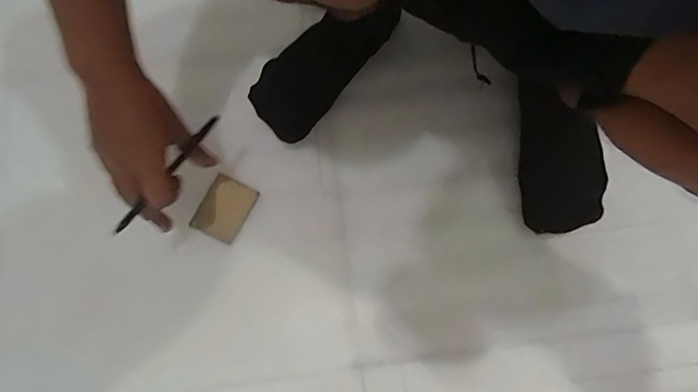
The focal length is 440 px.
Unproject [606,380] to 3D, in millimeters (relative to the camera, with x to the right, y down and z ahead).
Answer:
(285, 205, 487)

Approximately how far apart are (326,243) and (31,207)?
359 millimetres

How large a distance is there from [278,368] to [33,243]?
1.083 ft

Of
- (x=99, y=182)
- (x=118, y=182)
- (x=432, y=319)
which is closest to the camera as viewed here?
(x=118, y=182)

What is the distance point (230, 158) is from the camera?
0.53 metres

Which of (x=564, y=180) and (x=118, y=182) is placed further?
(x=564, y=180)

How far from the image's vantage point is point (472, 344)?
1.642 ft

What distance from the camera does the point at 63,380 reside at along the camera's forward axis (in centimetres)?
49.1

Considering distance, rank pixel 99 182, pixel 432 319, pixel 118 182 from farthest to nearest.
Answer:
pixel 99 182 → pixel 432 319 → pixel 118 182

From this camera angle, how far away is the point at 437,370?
0.49 metres

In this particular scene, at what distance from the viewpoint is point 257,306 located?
0.50 metres

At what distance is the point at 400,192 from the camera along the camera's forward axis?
1.750ft

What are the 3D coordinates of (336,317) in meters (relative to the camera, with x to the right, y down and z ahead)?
(-0.014, 0.138, 0.499)

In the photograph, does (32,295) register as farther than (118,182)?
Yes

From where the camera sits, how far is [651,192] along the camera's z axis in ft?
1.71

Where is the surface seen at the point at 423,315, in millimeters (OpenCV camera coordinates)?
(86, 138, 507)

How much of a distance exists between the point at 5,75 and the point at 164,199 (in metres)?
0.37

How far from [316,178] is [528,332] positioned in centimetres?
30.3

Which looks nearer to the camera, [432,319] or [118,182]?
[118,182]

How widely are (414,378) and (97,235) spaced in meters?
0.43

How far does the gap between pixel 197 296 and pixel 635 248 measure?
0.52 metres

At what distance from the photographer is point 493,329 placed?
50.5 centimetres

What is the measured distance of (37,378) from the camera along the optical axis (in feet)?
1.60
